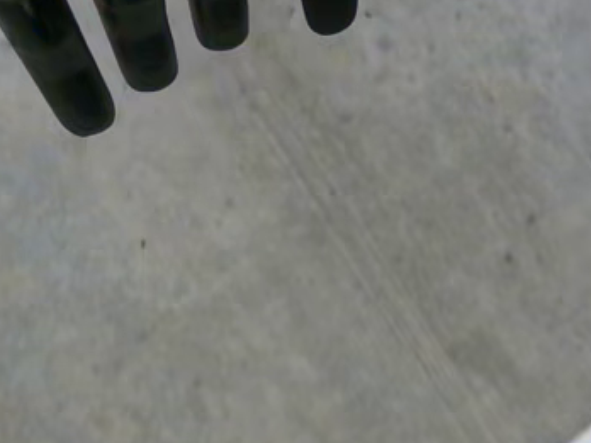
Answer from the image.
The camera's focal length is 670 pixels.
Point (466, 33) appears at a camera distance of 56.5 cm.
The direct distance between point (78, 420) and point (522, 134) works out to 41.2 cm.
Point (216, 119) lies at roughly 51.7 cm from the camera.
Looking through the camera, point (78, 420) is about 46.3 cm away.
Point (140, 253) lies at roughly 49.0 cm from the camera.
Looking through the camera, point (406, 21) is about 55.7 cm away.
